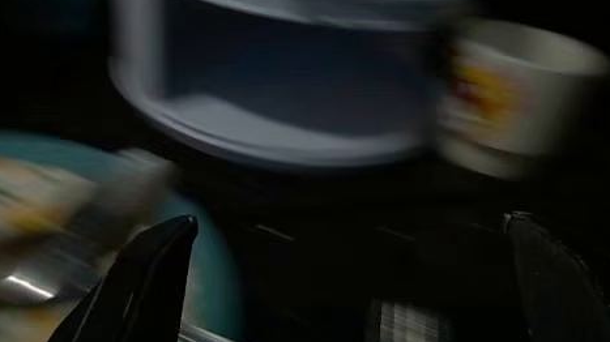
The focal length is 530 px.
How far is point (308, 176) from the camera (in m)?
0.318
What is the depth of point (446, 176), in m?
0.344
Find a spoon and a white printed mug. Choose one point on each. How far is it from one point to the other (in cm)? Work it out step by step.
Spoon: at (38, 265), depth ≈ 19.1 cm
White printed mug: at (515, 94), depth ≈ 32.8 cm
Offset in the image plane ≈ 24.1 cm
Depth offset = 32.8 - 19.1 = 13.7 cm
Distance = √(offset in the image plane² + depth offset²) = √(24.1² + 13.7²) = 27.7 cm
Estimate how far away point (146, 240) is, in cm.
9.3
